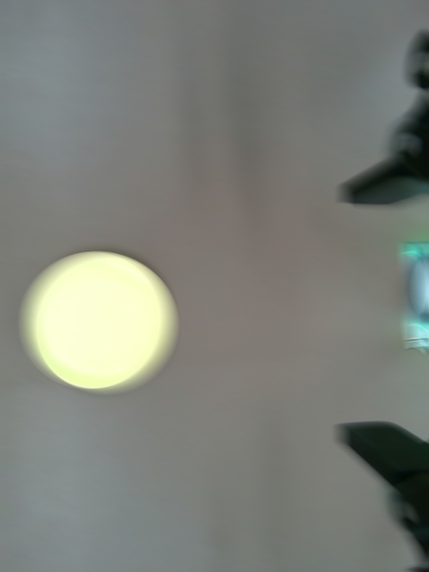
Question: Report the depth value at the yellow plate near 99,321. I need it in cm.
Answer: 51.6

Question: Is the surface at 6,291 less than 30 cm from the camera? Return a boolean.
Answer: False

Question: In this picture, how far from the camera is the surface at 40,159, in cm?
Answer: 50.1

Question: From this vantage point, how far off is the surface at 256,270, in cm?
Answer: 58.6

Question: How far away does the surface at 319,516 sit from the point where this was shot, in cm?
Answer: 60.8

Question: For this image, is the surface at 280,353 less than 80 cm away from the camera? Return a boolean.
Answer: True

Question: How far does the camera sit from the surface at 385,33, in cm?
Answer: 66.3

